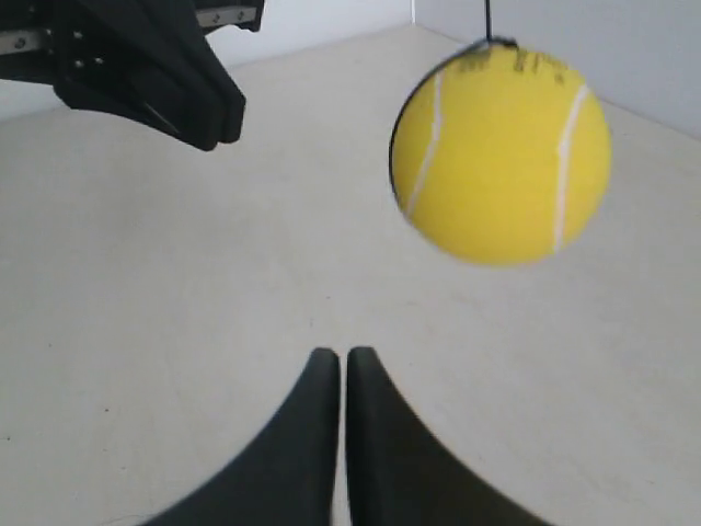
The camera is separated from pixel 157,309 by 37 centimetres.
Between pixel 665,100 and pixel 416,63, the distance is 35 centimetres.
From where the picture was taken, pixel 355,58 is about 83 centimetres away.
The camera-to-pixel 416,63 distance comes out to 79 centimetres.
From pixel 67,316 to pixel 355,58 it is 60 centimetres.
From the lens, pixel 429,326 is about 33 centimetres away.
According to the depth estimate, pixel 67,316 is 38 centimetres from the camera.
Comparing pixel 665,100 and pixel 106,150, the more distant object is pixel 106,150.
